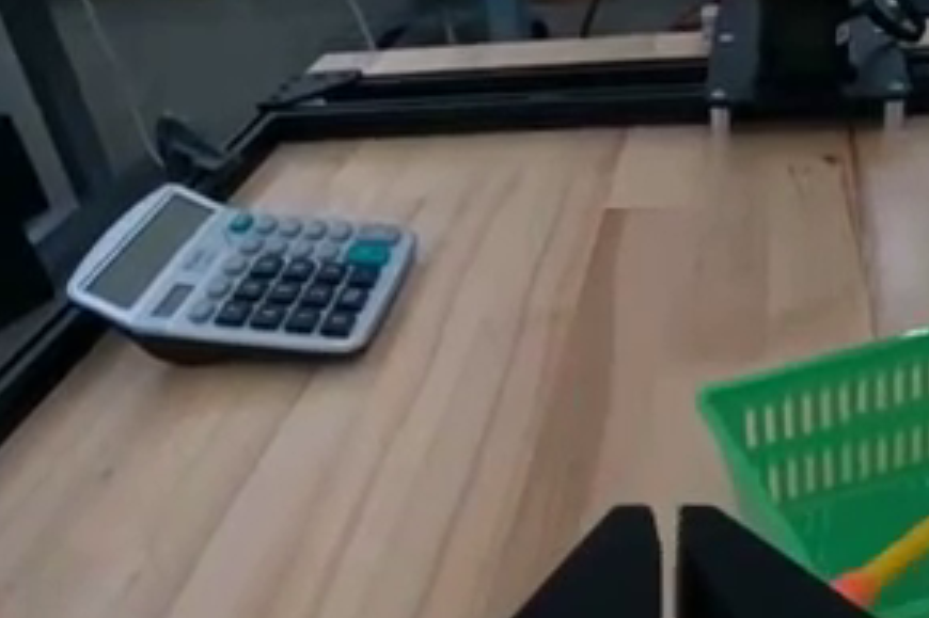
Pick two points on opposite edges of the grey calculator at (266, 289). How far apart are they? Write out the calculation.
Physical size: about 15.2 cm
Endpoints: (83, 257), (386, 311)
Apparent size = sqrt((386 - 83)^2 + (311 - 257)^2) = 308 px
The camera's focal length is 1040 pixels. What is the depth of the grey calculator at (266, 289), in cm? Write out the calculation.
Depth = focal length * physical size / apparent size = 1040 * 15.2 / 308 = 51.3 cm
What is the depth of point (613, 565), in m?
0.089
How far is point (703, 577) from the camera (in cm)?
8.9
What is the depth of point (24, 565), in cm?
39.8
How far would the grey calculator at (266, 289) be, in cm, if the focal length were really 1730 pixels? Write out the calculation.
Depth = focal length * physical size / apparent size = 1730 * 15.2 / 308 = 85.4 cm
